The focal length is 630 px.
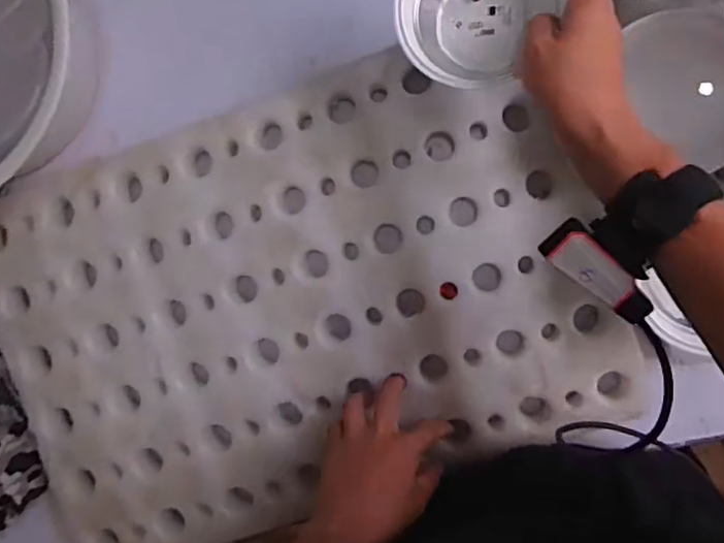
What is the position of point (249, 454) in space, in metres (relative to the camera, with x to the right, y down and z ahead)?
(-0.102, 0.164, 0.581)

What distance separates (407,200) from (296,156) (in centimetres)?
10.6

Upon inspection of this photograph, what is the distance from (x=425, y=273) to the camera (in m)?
0.551

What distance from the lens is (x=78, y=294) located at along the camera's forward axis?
587mm

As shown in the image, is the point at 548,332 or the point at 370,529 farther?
the point at 548,332

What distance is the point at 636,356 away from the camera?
1.755 feet

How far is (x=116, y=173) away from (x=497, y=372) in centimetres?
38.7

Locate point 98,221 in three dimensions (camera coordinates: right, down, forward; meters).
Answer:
(-0.244, -0.047, 0.579)

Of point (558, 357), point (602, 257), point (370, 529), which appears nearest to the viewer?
point (602, 257)

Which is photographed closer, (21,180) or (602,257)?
(602,257)

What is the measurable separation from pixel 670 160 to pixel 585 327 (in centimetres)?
25.0

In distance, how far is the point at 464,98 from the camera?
20.75 inches

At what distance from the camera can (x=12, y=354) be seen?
590 mm

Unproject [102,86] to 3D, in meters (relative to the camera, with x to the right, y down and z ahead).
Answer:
(-0.252, -0.180, 0.598)

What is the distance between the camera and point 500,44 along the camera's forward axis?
426 millimetres

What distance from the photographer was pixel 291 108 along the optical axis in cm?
54.5

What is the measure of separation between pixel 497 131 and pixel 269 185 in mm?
204

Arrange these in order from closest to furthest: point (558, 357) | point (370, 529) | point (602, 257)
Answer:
point (602, 257) → point (370, 529) → point (558, 357)

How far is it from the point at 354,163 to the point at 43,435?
0.384m

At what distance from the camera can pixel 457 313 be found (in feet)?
1.806

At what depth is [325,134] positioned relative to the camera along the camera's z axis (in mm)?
545

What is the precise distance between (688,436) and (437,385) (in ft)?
0.748
